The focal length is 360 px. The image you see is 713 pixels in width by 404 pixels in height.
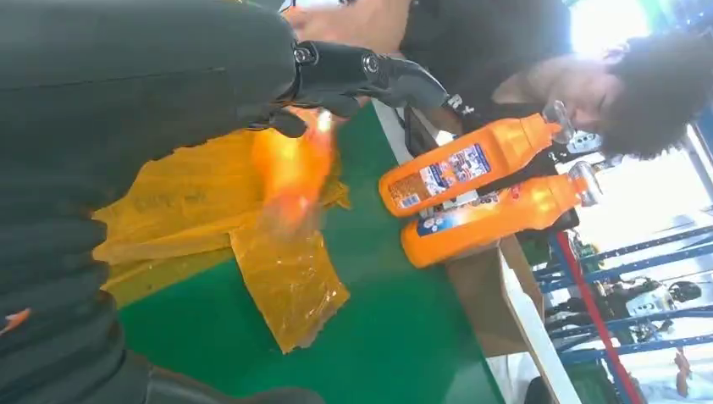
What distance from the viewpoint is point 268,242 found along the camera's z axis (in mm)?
369

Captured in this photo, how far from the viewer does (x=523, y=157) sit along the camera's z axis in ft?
1.780

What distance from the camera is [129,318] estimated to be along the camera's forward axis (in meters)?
0.250

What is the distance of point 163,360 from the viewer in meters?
0.256

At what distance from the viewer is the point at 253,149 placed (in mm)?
401

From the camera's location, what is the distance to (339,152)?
57.6 centimetres
